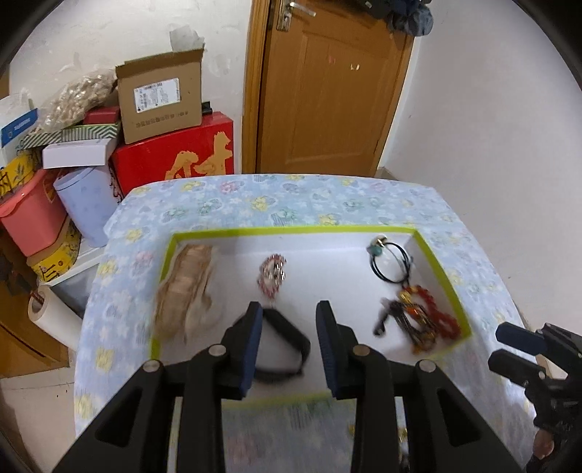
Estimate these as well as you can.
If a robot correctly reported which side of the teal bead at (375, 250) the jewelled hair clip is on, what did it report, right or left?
left

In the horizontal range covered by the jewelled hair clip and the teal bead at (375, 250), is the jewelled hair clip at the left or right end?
left

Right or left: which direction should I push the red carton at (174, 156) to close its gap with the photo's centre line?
right

